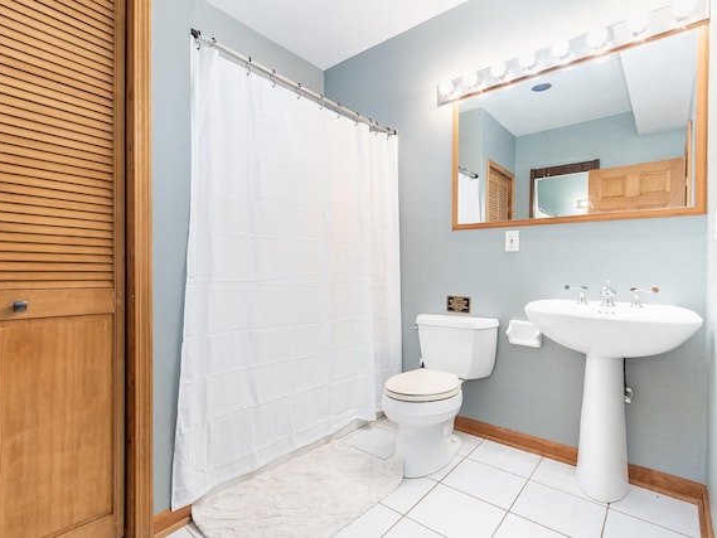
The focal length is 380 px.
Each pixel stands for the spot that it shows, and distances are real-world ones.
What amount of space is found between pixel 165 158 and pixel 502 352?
1.89 metres

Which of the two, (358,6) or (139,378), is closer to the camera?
(139,378)

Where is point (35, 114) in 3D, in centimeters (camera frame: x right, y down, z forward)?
(-98, -47, 111)

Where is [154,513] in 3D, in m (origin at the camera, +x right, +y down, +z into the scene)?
(-0.75, 0.89, 1.35)

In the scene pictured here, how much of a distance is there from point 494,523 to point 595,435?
58cm

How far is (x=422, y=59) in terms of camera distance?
2.38 m

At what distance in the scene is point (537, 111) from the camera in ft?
6.57

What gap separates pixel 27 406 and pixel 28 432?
81 millimetres

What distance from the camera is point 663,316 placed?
1.40 meters

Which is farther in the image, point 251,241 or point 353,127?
point 353,127

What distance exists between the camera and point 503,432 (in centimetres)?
211

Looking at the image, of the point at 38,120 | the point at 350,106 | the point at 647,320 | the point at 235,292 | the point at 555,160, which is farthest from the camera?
the point at 350,106

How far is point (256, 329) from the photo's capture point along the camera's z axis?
169 centimetres

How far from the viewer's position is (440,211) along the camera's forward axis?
2332 millimetres

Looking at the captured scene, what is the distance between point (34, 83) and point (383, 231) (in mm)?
1775

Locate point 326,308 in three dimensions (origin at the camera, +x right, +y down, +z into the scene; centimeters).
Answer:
(-18, 21, 205)

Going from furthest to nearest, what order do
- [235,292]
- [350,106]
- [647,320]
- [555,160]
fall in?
1. [350,106]
2. [555,160]
3. [235,292]
4. [647,320]

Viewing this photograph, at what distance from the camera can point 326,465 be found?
72.0 inches

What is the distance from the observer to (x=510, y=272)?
6.74ft

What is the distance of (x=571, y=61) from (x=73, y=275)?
233cm

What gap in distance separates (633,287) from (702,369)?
0.40 meters

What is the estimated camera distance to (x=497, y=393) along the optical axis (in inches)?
83.9

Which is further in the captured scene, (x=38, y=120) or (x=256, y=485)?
(x=256, y=485)
